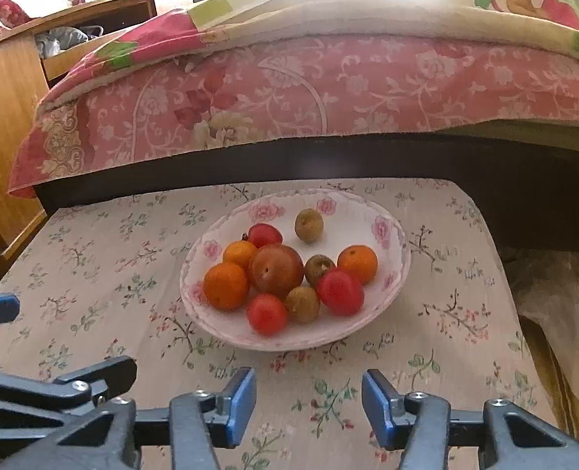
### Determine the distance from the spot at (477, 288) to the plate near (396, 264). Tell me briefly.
About 7.3cm.

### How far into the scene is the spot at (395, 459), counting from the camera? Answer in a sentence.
Its depth is about 17.9cm.

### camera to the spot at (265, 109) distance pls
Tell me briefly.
Close to 40.2cm.

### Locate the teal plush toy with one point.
No teal plush toy in view, so I can't say.

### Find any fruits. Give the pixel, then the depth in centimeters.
(276, 269), 26.9cm

